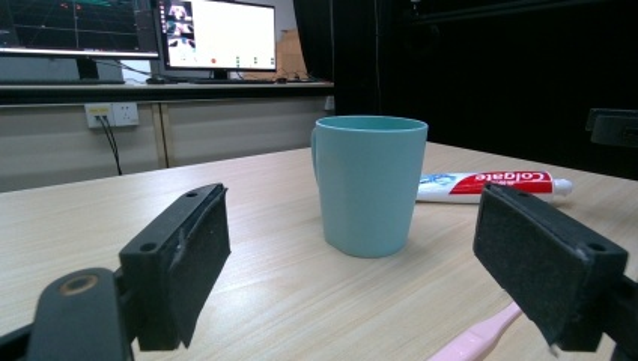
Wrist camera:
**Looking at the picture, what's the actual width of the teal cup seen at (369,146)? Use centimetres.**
7.6 cm.

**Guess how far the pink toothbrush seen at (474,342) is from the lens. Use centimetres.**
17.3 cm.

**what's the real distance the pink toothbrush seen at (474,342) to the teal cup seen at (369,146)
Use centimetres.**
12.9 cm.

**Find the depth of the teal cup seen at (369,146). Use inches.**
8.7 in.

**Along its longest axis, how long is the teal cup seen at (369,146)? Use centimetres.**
12.4 cm.

